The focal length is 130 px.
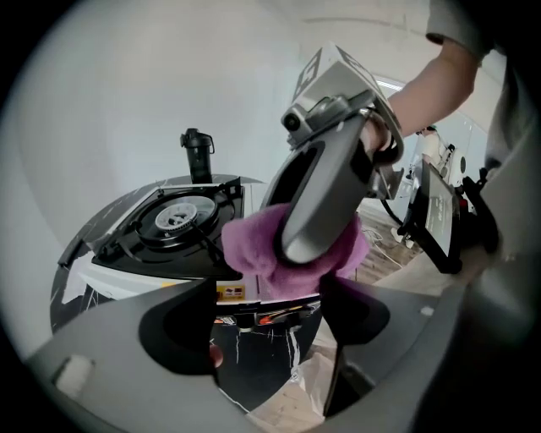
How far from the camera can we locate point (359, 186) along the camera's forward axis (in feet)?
0.234

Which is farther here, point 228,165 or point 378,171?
point 228,165

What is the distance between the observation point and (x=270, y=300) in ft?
0.307

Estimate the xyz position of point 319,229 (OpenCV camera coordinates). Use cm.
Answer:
(2.8, 0.7, 6.8)

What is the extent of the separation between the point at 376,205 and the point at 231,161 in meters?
2.647

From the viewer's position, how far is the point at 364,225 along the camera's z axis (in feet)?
5.652

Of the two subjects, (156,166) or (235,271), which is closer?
(235,271)

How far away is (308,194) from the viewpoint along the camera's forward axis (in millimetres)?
75

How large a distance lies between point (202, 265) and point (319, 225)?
114 mm

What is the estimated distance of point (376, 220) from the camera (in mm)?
1851

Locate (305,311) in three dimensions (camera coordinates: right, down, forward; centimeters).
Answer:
(3.5, 9.4, 10.7)

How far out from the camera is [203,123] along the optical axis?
756mm

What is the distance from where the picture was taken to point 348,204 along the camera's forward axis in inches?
2.74

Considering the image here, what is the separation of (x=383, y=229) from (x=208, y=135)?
2.488 m

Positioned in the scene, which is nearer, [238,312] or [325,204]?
[325,204]

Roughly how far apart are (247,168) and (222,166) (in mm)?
338

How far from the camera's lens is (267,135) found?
1.403 m
